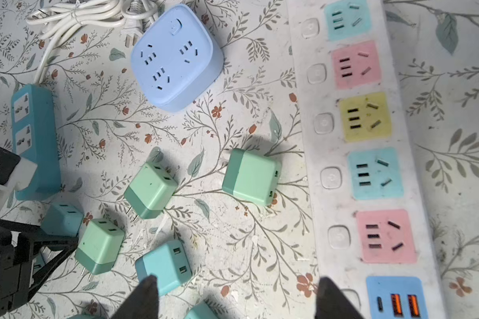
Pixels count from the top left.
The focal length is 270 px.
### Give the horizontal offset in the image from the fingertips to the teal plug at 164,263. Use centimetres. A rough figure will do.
left: 7cm

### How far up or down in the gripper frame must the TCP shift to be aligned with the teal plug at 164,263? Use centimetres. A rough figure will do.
down: 13cm

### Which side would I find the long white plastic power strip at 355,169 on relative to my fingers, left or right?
right

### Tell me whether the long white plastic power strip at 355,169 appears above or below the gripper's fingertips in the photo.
above

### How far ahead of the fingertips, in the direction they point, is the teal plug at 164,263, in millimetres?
about 122mm

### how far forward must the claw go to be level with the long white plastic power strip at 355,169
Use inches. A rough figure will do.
about 4in

